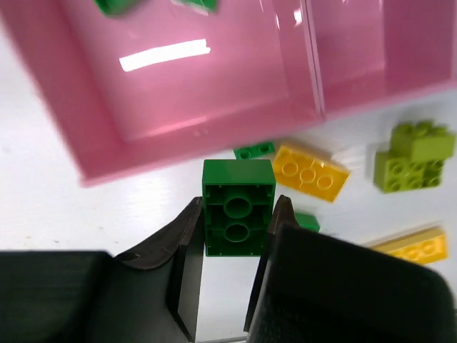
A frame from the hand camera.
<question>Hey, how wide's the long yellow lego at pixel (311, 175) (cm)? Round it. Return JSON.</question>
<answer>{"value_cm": 3}</answer>
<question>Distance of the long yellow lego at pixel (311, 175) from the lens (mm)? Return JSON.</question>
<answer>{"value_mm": 227}</answer>
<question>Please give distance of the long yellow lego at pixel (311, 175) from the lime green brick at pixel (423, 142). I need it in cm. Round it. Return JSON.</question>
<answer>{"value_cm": 8}</answer>
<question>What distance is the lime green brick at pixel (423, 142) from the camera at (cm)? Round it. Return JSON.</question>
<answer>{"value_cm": 21}</answer>
